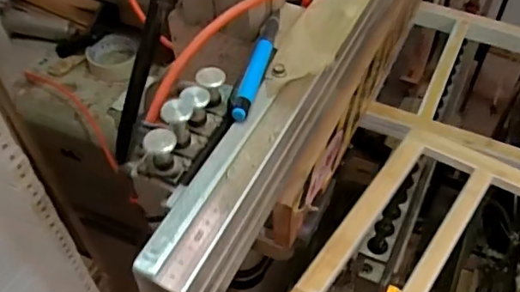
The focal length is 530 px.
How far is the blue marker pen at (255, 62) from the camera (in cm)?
38.5
